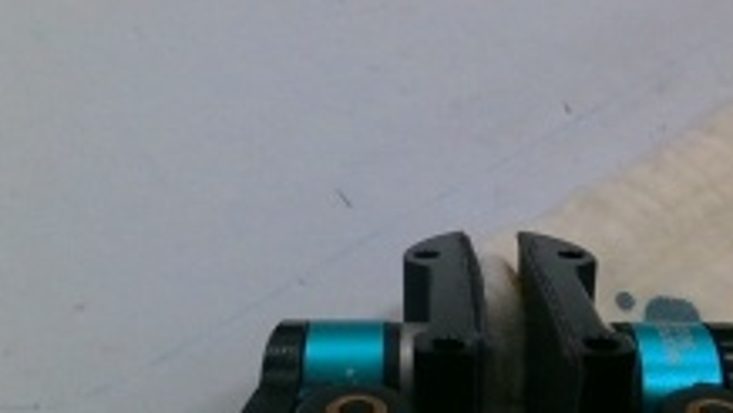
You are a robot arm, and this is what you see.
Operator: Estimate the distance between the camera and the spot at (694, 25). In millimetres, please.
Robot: 213 mm.
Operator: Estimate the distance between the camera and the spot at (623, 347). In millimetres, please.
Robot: 75 mm.
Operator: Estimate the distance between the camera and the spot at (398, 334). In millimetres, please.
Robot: 85 mm.
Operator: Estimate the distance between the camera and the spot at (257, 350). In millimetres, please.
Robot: 145 mm.
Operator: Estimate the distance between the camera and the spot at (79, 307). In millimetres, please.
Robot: 150 mm.
